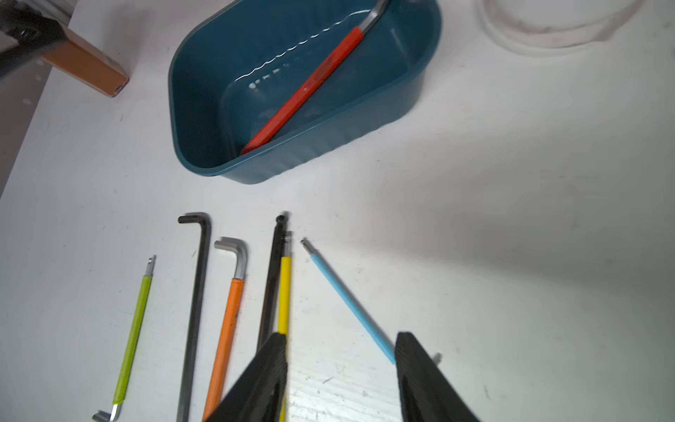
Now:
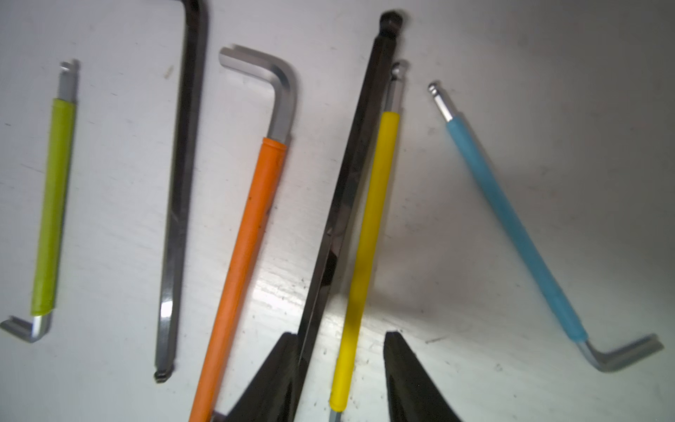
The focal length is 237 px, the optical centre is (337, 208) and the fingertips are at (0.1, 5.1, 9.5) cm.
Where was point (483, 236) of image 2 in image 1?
[340, 309]
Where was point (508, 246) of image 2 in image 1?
[352, 313]
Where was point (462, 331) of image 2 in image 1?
[340, 371]
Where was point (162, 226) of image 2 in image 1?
[186, 333]
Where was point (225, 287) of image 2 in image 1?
[214, 364]
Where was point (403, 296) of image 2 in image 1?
[307, 354]
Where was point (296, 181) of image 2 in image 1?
[249, 296]
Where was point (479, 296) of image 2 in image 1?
[344, 347]
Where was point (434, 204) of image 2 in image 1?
[313, 297]
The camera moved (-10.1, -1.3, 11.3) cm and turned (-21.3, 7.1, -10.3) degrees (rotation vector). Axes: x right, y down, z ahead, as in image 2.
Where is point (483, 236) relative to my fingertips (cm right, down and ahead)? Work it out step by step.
Same point in image 1: (340, 309)
Lens distortion: small
Corrected for the turn = (340, 309) rotated by (21.3, -7.1, 10.3) degrees = (302, 213)
Disparity in x = 302 - 483 = -181 px
Pixels from centre = 302 - 337 = -35 px
Depth = (focal length × move right - pixels from centre × move ahead) / disparity = (237 × (-10.1) - (-35) × 11.3) / (-181) = (-2393.7 - (-395.5)) / (-181) = -1998.2 / (-181) = 11.0 cm
Right of the camera = (x - centre x) × depth / focal length = (483 - 337) × 11.0 / 237 = 6.8 cm
Down from the camera = (y - centre y) × depth / focal length = (236 - 208) × 11.0 / 237 = 1.3 cm
From the fingertips = (right, down, depth) - fingertips = (6.8, 1.3, 11.0) - (0.1, 5.1, 9.5) = (6.7, -3.8, 1.5) cm
Is that point where the fingertips would close? no
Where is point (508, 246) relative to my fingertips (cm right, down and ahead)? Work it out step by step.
Same point in image 1: (352, 313)
Lens distortion: small
Corrected for the turn = (352, 313) rotated by (21.3, -7.1, 10.3) degrees = (312, 218)
Disparity in x = 312 - 508 = -196 px
Pixels from centre = 312 - 337 = -25 px
Depth = (focal length × move right - pixels from centre × move ahead) / disparity = (237 × (-10.1) - (-25) × 11.3) / (-196) = (-2393.7 - (-282.5)) / (-196) = -2111.2 / (-196) = 10.8 cm
Right of the camera = (x - centre x) × depth / focal length = (508 - 337) × 10.8 / 237 = 7.8 cm
Down from the camera = (y - centre y) × depth / focal length = (246 - 208) × 10.8 / 237 = 1.7 cm
From the fingertips = (right, down, depth) - fingertips = (7.8, 1.7, 10.8) - (0.1, 5.1, 9.5) = (7.7, -3.4, 1.3) cm
Is that point where the fingertips would close? no
